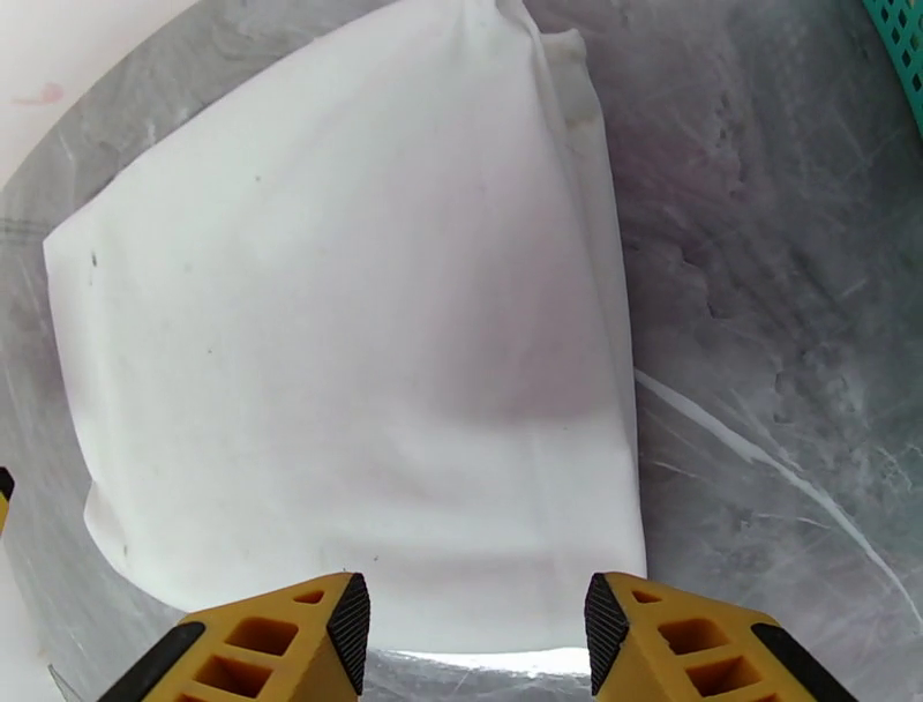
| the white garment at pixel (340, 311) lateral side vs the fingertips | left |
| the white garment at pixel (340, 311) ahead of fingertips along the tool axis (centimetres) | 7 |
